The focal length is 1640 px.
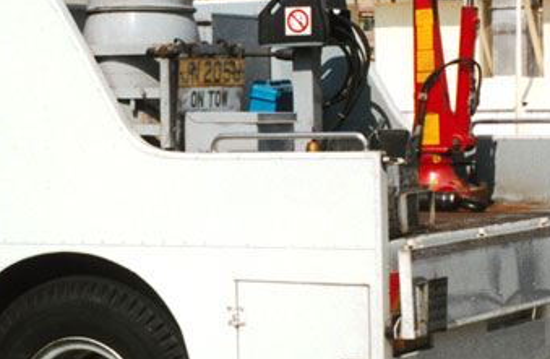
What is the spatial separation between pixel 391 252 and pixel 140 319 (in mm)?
1071

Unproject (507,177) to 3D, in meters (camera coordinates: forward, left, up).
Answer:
(8.72, -1.24, 0.01)

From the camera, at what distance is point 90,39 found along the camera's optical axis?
7.51m

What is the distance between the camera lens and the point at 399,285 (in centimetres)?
596

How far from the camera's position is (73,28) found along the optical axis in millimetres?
6622

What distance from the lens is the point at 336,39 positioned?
832cm

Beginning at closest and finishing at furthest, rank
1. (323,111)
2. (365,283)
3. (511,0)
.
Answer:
(365,283) → (323,111) → (511,0)

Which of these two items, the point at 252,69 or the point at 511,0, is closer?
the point at 252,69

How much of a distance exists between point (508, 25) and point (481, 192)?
42.1ft

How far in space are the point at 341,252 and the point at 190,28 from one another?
2.05 metres

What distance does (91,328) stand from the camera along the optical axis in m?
6.49

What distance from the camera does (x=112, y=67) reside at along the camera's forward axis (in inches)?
292

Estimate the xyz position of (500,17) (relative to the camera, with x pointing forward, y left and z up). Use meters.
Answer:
(20.91, -2.89, 2.08)

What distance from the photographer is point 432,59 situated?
400 inches

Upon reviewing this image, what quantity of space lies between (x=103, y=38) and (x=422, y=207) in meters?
1.63

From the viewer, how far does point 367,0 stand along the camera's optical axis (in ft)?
91.9

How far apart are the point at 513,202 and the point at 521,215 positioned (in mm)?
1078

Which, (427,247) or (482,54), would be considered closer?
(427,247)

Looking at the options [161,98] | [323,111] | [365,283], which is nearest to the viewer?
[365,283]

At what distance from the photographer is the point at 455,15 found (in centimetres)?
2123

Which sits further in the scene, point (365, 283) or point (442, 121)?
point (442, 121)

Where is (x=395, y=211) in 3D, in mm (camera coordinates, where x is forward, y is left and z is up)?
(6138, -451, -122)

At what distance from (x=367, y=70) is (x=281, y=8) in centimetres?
109
